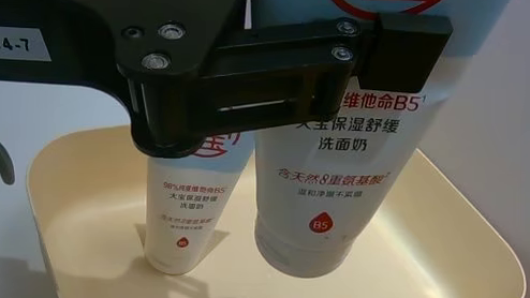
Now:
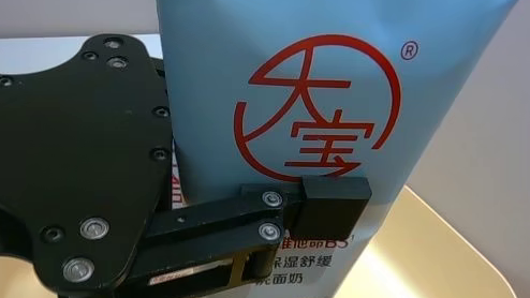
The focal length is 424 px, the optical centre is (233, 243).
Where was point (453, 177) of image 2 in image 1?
[477, 156]
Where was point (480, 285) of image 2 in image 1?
[491, 261]
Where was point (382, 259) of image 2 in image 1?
[400, 231]
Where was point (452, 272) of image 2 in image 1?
[466, 247]
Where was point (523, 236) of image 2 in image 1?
out of view
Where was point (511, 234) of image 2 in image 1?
[526, 214]
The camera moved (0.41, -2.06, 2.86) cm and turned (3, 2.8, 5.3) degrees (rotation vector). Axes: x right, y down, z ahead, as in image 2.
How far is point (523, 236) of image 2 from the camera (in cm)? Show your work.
Same point in image 1: out of view, so can't triangulate
Estimated depth ≈ 32.6 cm
